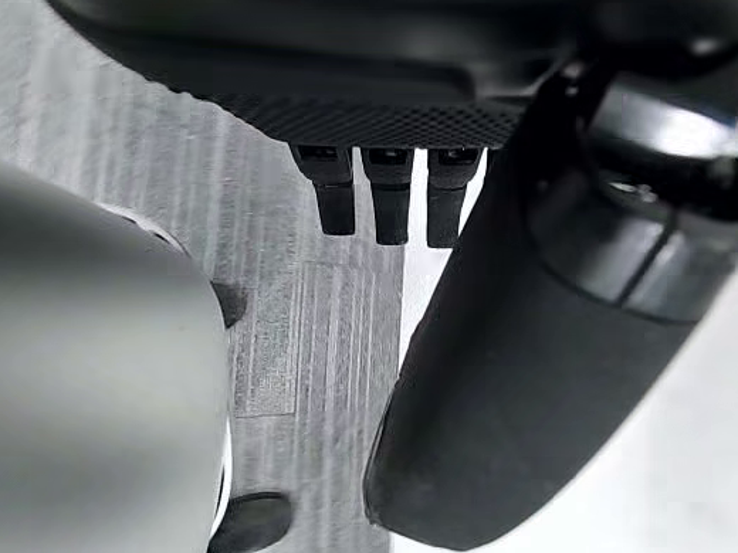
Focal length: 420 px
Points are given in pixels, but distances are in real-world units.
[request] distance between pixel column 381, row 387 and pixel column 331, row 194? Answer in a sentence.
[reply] Pixel column 381, row 387 and pixel column 331, row 194 are 56.7 centimetres apart.
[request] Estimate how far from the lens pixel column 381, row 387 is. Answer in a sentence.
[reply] The estimated depth of pixel column 381, row 387 from the camera is 67.2 centimetres.
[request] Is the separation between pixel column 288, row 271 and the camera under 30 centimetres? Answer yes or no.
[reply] No
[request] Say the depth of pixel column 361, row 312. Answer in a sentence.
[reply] The distance from the camera to pixel column 361, row 312 is 66.9 centimetres.
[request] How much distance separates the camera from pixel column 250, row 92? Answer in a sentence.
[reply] Looking through the camera, pixel column 250, row 92 is about 6.1 centimetres away.
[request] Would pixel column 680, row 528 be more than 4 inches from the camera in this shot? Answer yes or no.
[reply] Yes
